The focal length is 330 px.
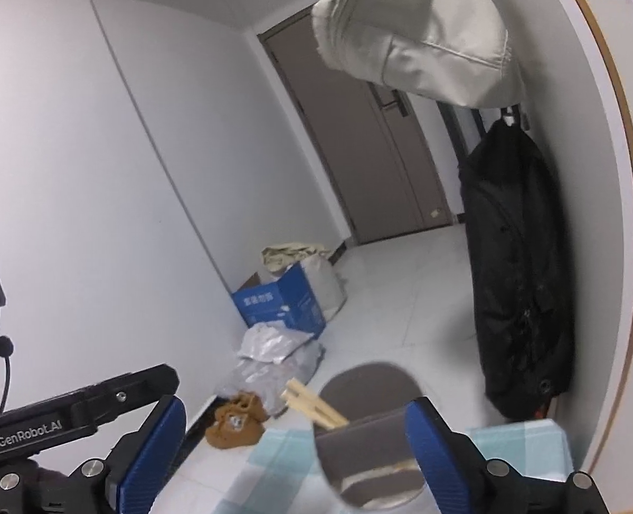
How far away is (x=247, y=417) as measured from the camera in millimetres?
1021

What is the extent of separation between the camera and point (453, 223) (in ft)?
7.639

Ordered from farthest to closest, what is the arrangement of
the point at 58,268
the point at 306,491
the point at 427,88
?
the point at 58,268 → the point at 306,491 → the point at 427,88

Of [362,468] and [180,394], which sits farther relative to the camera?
[180,394]

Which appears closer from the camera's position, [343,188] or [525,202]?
[525,202]

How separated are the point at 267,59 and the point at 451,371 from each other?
249.0 centimetres

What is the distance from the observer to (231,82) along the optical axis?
191.5 cm

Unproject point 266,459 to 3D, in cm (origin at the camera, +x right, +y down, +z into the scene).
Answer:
(-7.4, 30.3, 41.7)

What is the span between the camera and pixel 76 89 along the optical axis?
970mm

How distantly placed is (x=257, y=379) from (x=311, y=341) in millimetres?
304

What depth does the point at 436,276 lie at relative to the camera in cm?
166.7

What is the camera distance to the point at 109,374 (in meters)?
0.910

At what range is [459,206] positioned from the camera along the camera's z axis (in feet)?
7.403

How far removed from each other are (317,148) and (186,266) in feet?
5.190

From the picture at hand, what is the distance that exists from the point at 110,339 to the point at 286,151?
1758mm

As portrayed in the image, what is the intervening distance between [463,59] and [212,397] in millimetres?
1400

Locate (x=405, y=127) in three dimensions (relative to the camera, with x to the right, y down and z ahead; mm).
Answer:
(639, -954, 2176)

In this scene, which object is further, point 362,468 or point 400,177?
point 400,177

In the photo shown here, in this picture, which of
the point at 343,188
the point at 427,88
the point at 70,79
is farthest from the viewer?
the point at 343,188

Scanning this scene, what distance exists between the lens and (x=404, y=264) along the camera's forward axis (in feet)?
6.557

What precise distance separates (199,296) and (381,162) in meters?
1.687

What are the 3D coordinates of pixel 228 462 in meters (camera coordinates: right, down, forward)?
(-0.306, 0.712, 0.946)

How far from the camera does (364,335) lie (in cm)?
142.8
